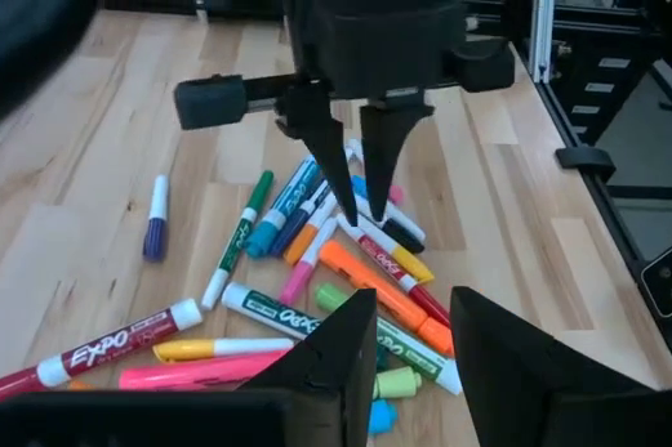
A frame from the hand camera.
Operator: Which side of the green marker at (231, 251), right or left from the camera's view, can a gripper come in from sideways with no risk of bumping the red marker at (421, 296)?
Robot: Left.
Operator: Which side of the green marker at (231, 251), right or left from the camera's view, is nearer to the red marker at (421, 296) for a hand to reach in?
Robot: Right.
